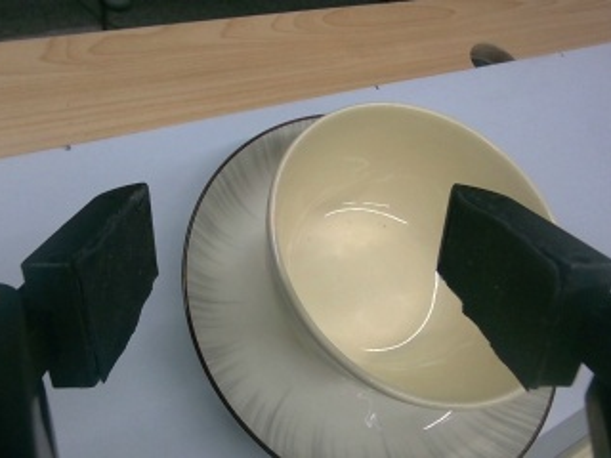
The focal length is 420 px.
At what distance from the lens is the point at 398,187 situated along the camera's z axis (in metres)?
0.22

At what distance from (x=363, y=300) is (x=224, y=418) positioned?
87mm

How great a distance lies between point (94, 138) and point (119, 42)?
8.0cm

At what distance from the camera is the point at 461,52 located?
368 millimetres

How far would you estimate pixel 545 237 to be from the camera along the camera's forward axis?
83 millimetres

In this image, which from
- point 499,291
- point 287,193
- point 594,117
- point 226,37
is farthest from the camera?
point 594,117

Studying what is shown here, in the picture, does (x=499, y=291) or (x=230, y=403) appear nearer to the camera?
(x=499, y=291)

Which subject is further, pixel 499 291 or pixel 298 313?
pixel 298 313

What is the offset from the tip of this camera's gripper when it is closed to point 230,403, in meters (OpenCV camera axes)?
(-0.024, 0.069, 0.043)

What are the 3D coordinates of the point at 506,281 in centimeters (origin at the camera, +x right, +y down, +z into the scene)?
(4.1, 1.1, 8.7)

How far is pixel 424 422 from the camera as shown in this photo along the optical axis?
0.19 meters

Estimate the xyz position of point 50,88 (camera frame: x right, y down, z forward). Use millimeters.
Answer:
(-155, -86, 239)

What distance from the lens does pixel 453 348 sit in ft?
0.65

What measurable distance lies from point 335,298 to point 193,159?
10.7cm

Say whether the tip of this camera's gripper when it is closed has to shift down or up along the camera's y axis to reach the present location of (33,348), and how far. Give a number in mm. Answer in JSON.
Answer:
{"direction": "down", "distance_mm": 24}

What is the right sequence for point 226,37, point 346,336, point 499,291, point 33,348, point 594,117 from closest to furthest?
point 33,348
point 499,291
point 346,336
point 226,37
point 594,117

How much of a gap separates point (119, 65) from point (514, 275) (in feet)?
0.88

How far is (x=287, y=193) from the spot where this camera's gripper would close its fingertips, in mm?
68

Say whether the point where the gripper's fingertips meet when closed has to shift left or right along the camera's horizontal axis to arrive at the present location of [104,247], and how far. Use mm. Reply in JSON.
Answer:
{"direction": "left", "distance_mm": 34}

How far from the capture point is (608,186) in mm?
315

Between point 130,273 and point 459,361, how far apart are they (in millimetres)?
151

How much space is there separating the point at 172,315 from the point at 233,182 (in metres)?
0.07

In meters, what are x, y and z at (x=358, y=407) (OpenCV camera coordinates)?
(0.023, 0.080, 0.188)

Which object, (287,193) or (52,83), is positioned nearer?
(287,193)

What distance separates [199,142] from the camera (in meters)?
0.23

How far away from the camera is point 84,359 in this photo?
7.3cm

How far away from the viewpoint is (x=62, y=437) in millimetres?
155
